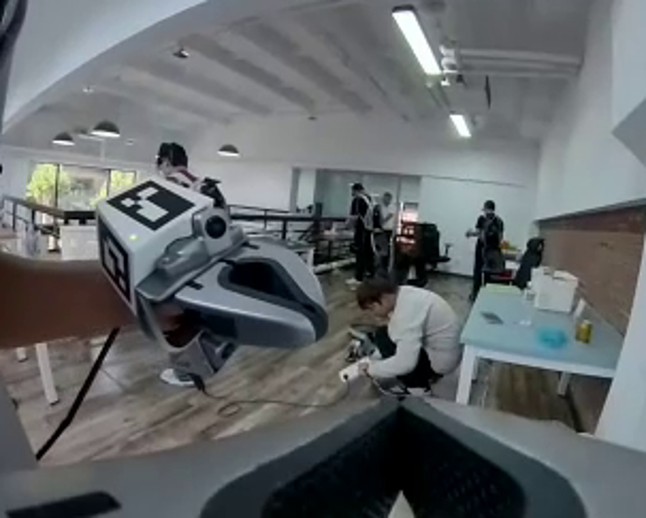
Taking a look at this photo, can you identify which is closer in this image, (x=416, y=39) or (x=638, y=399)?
(x=638, y=399)

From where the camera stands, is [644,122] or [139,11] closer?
[644,122]

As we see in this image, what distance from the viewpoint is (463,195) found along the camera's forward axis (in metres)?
4.090

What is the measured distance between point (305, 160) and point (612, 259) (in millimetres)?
4263

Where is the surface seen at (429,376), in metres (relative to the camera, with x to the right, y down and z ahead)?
(0.652, 0.756, 1.895)

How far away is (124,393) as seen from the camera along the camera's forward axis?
1994mm

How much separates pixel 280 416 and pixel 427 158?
3.737 m

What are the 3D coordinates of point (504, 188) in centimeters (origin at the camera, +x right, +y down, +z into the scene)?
(245.0, -98.1, 386.2)

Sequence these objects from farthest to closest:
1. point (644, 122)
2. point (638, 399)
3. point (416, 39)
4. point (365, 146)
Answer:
point (365, 146)
point (416, 39)
point (638, 399)
point (644, 122)

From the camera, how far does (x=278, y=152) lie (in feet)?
16.429

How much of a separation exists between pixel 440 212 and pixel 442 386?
2926mm

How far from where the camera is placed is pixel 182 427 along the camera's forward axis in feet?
5.742

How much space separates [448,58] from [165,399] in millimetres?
3469

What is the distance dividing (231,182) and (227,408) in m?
4.100

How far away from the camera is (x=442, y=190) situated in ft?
13.777

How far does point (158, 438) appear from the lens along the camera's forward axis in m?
1.624

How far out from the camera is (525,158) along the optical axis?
3.721 metres

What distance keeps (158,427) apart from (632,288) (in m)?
2.634

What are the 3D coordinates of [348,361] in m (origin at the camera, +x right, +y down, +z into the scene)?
(0.208, 0.915, 2.811)

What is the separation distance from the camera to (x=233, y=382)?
2323mm

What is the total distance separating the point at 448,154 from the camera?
4111 mm

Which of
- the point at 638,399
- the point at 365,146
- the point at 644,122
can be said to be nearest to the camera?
the point at 644,122
